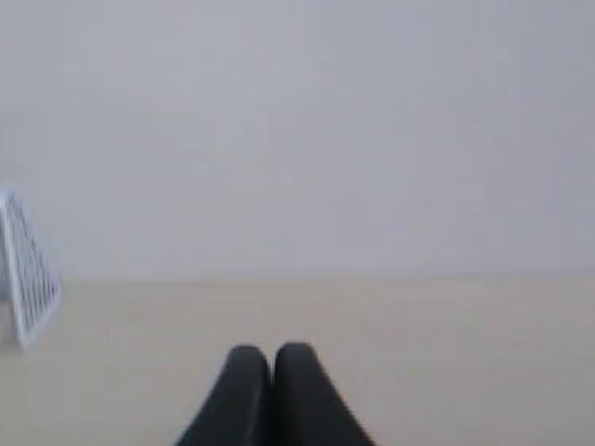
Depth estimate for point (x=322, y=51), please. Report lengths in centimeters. The depth is 63.4 centimeters.
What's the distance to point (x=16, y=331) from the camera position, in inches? 24.8 inches, roughly.
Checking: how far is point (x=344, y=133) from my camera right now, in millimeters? 663 millimeters from the camera.
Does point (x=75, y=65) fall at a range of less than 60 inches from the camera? Yes
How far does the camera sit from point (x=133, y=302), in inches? Estimated at 27.7 inches.
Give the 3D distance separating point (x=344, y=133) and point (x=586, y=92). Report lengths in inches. About 7.9 inches, straight-line.
